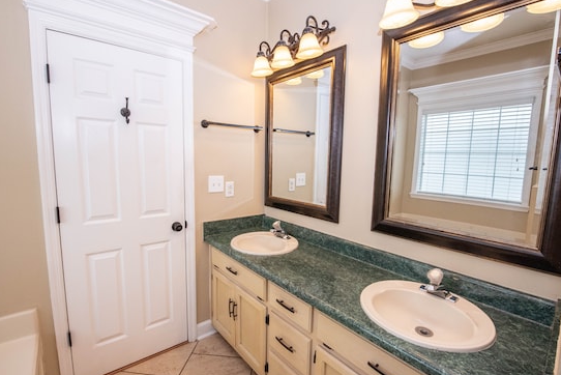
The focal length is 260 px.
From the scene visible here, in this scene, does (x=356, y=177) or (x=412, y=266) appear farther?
(x=356, y=177)

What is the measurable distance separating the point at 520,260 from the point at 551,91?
63 cm

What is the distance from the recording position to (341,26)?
5.37ft

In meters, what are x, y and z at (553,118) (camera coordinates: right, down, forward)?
(0.97, -0.25, 0.99)

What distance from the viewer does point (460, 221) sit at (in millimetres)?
1232

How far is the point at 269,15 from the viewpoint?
2.15 metres

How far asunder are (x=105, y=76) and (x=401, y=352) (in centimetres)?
194

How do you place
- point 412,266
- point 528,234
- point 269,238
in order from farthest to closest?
point 269,238 > point 412,266 > point 528,234

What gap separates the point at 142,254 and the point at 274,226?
926mm

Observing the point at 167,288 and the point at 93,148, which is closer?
the point at 93,148

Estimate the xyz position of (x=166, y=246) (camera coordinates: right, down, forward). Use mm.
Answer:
(-808, 411, 1819)

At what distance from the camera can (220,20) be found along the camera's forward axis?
1.93 m

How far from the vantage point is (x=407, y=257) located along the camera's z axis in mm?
1388

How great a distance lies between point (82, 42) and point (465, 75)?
1941 mm

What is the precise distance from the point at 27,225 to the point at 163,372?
1.22 meters

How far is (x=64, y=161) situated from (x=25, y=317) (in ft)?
2.87

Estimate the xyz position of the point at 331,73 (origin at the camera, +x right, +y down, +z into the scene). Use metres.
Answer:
(0.32, -0.72, 1.69)

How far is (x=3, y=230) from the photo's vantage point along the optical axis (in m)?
1.30

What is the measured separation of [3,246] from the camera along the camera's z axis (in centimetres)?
130

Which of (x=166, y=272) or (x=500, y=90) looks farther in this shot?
(x=166, y=272)

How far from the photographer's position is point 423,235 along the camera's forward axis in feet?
4.29

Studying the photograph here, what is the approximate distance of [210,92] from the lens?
191 cm

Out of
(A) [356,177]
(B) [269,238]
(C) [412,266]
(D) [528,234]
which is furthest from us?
(B) [269,238]
